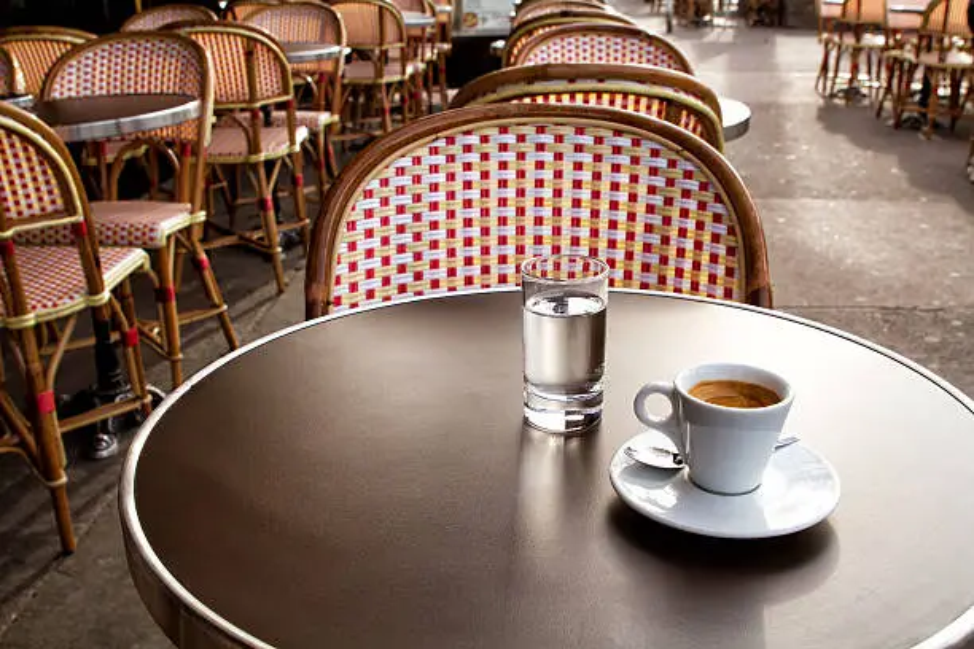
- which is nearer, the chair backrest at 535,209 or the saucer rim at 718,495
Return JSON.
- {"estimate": "saucer rim"}
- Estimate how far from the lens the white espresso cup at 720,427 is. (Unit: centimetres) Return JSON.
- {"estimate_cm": 84}
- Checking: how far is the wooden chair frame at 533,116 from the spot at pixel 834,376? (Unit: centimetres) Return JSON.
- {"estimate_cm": 50}
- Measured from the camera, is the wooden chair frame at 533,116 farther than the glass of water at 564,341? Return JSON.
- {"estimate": true}
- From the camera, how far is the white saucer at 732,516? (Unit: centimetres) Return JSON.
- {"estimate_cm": 84}
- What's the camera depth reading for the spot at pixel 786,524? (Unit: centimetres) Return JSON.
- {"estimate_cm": 83}
